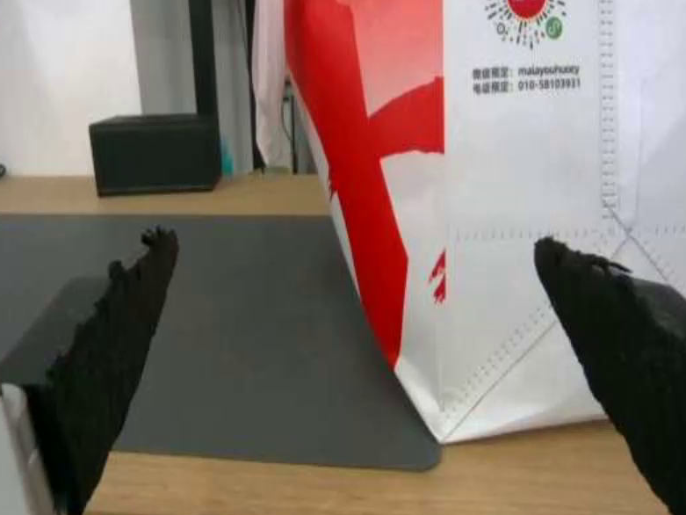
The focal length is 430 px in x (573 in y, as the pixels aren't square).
point (x=90, y=101) vs point (x=448, y=371) closest ... point (x=448, y=371)
viewer distance to point (x=335, y=150) ... 29cm
point (x=609, y=221) z distance from camera ... 25cm
point (x=221, y=504) depth from viewpoint ... 24cm
distance from point (x=221, y=504) to point (x=609, y=221) ... 25cm
depth to point (x=448, y=148) ... 24cm
3D distance between point (x=335, y=150) and point (x=448, y=371) ... 13cm
